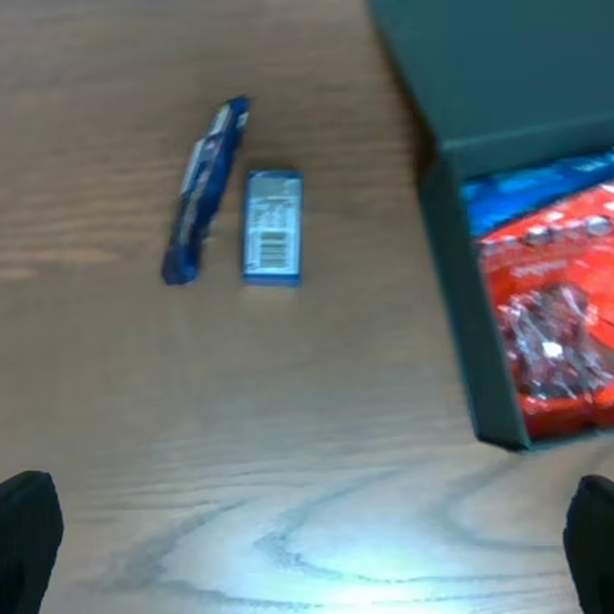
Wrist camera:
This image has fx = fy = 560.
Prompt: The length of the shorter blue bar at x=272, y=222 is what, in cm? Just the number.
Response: 8.0

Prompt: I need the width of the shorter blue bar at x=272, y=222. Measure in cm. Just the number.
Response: 3.9

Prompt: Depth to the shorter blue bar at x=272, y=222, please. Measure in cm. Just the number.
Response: 38.0

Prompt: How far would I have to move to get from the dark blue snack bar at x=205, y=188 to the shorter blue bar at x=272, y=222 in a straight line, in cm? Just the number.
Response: 5.2

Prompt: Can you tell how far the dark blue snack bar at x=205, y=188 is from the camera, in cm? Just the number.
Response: 38.1

